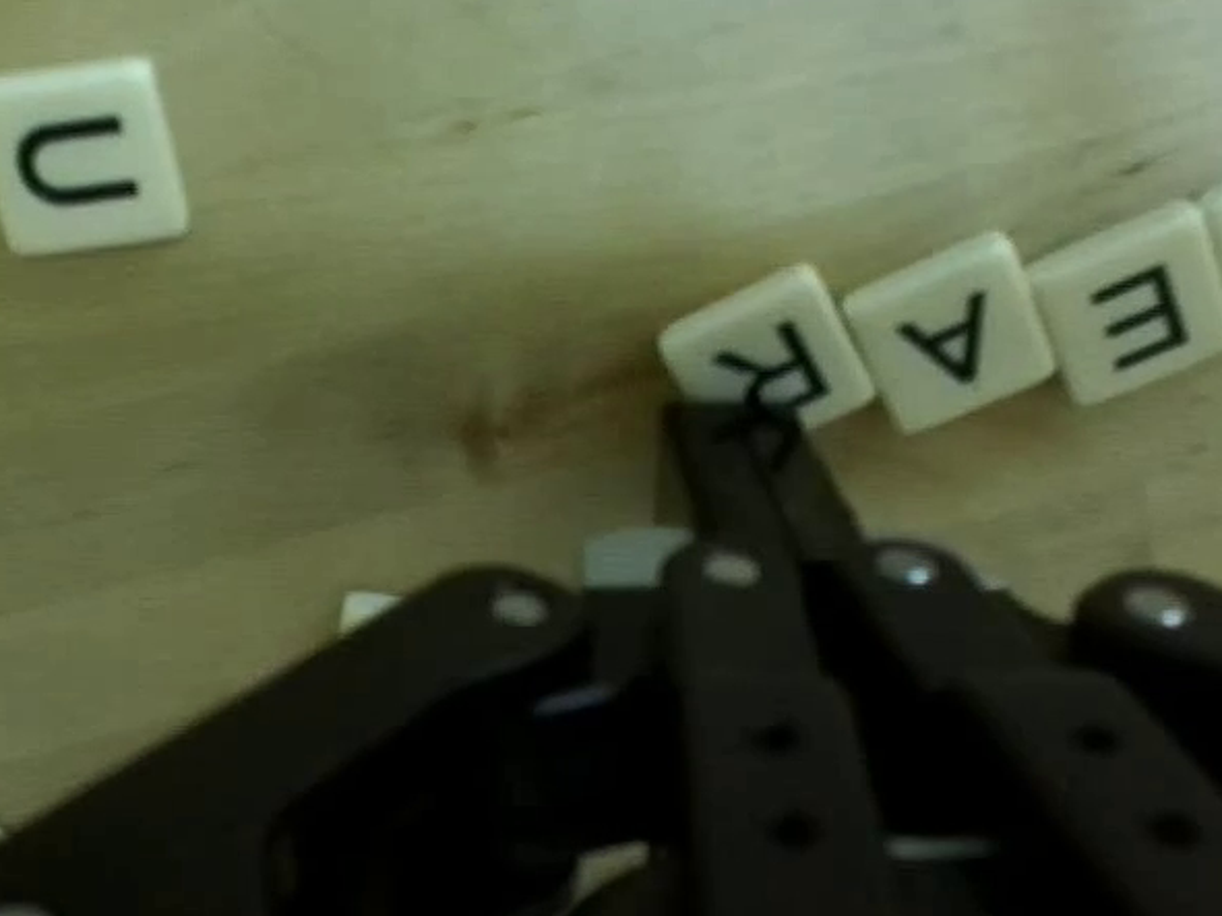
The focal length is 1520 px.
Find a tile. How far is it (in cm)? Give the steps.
Position in the image: (956, 348)
Edges: (871, 369), (1032, 299)
Size in pixels = sqrt((1032 - 871)^2 + (369 - 299)^2) = 176 px
Physical size ≈ 1.8 cm
Distance = focal length * physical size / size in pixels = 1520 * 1.8 / 176 = 15.5 cm
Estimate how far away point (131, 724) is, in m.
0.20
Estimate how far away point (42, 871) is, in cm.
9.1
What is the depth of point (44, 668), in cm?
19.1
